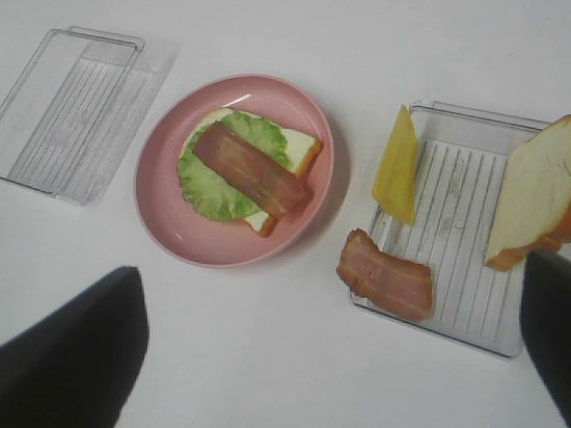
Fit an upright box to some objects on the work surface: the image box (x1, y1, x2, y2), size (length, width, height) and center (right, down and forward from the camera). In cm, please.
- pink plate: [135, 75, 334, 267], [20.2, 19.4, 2.7], [-5.2, -4.9, 53.1] cm

